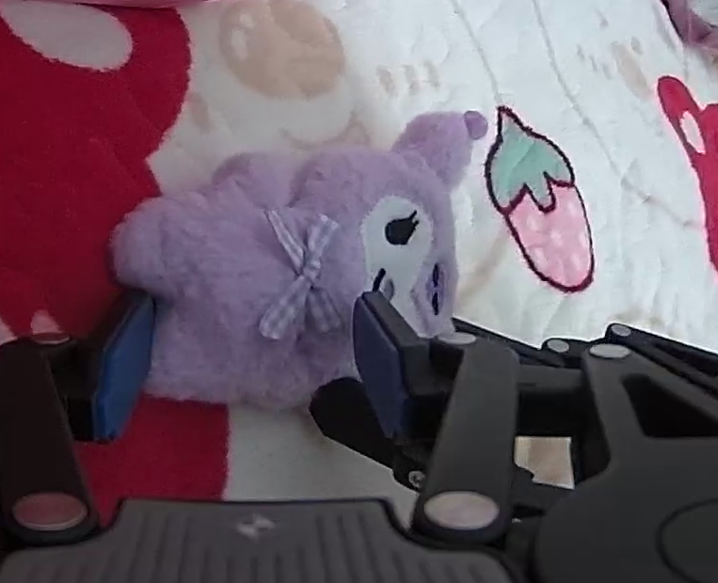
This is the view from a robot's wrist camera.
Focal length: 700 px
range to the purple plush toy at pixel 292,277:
15.5 cm
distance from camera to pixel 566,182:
29.7 cm
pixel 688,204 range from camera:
38.8 cm
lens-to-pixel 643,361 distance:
10.2 cm
